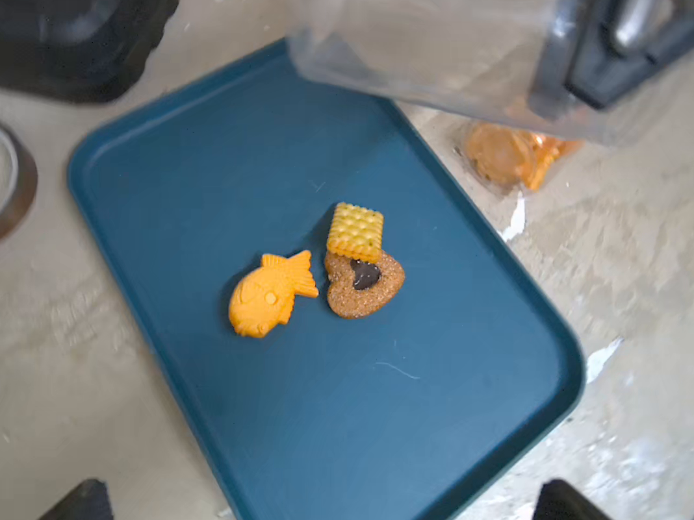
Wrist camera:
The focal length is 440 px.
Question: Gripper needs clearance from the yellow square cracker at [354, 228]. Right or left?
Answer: left

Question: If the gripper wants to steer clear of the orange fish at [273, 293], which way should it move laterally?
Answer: right

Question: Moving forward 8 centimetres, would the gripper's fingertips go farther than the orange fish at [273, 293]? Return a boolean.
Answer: false

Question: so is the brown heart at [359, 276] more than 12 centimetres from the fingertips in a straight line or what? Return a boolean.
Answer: true

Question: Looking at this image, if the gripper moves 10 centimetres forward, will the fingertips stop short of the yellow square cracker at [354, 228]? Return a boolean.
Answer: true

